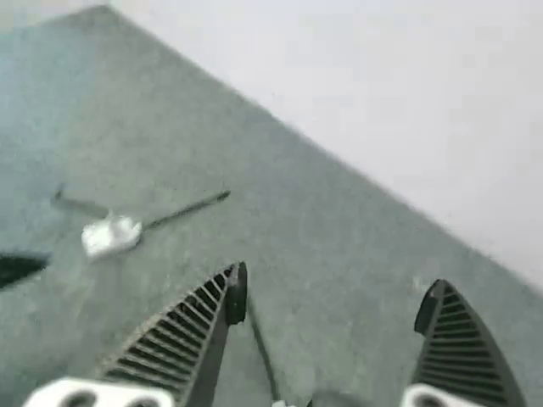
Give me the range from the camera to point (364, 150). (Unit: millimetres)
550
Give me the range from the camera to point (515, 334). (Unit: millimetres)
463
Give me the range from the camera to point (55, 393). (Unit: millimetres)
68
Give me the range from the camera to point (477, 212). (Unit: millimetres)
498
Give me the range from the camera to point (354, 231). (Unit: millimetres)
509
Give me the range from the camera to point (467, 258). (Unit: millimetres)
522
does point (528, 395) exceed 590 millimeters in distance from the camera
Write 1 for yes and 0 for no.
0
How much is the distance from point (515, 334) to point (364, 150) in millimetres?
299
